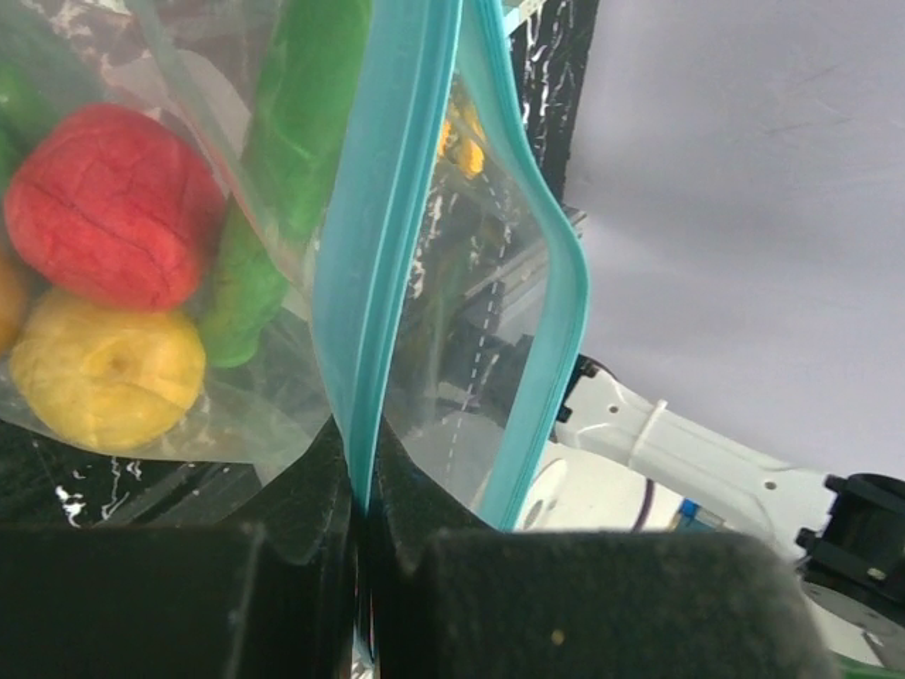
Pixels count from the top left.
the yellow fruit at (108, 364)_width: 6.8 centimetres.
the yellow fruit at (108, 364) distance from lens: 22.3 centimetres.
